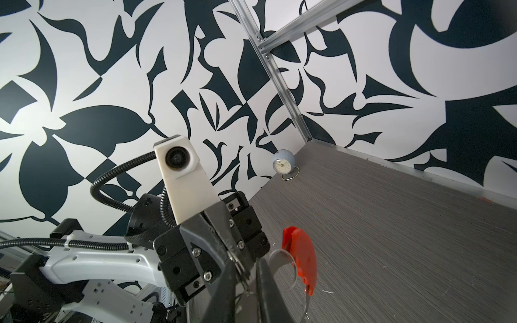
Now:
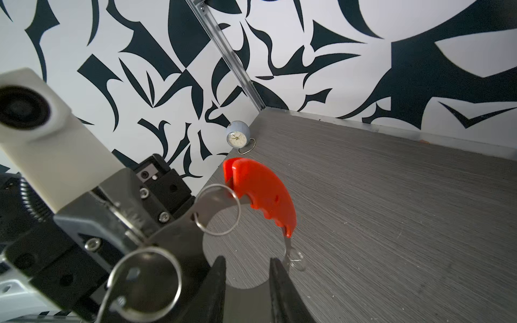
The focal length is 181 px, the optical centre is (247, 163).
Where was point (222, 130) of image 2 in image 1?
[269, 156]
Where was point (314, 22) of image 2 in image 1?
[367, 76]
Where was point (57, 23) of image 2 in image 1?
[166, 68]
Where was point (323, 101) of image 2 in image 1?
[372, 142]
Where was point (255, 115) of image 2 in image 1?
[302, 145]
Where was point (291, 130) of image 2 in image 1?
[335, 164]
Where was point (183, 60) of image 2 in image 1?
[245, 96]
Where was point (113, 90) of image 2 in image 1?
[191, 115]
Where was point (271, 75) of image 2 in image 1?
[321, 112]
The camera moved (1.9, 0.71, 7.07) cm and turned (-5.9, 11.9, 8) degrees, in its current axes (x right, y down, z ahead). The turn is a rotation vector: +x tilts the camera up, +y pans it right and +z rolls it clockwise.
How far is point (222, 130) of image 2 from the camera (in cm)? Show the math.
In image 1: (269, 156)
Lens distortion: small
Corrected for the turn = (269, 156) rotated by (5.9, -11.9, -8) degrees = (229, 137)
Disparity in x = 229 − 222 = 7 px, too small to triangulate
Depth by eye ≈ 74.9 cm
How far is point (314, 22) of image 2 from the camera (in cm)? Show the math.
In image 1: (367, 76)
Lens distortion: small, but non-square pixels can throw off triangulation
Depth by eye ≈ 37.4 cm
